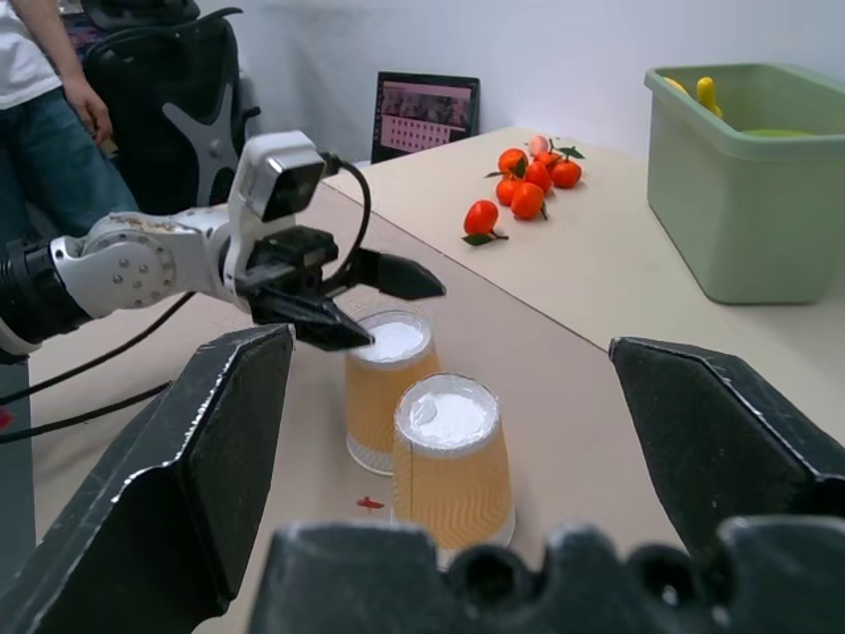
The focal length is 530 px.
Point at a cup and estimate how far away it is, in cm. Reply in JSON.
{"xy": [383, 369], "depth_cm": 29.5}
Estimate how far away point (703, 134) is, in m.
0.414
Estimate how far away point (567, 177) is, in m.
0.678
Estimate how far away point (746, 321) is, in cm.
43.9
